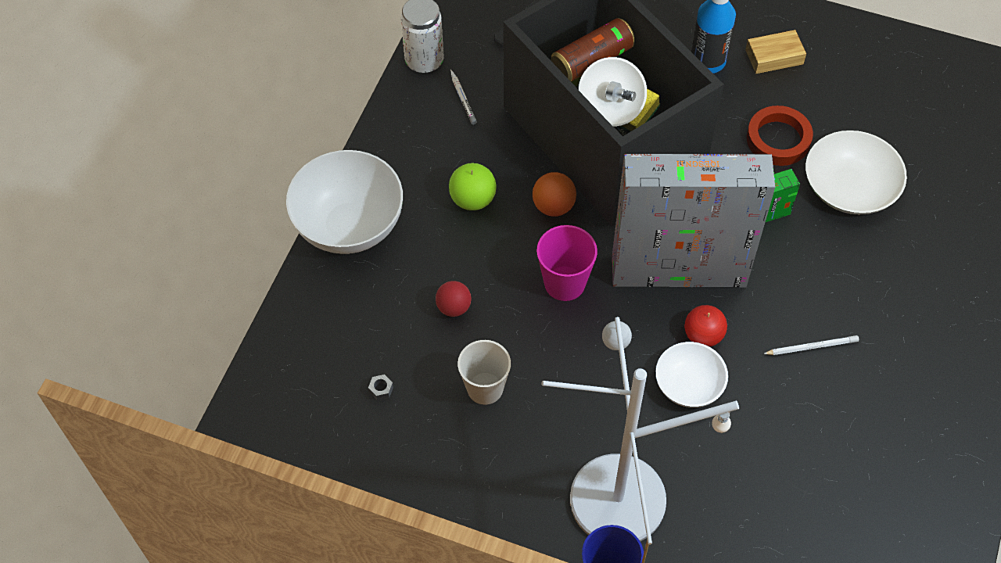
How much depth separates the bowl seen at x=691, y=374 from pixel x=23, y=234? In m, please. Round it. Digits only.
1.0
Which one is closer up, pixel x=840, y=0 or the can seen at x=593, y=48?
can seen at x=593, y=48
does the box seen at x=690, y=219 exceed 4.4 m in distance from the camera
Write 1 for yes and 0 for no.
0
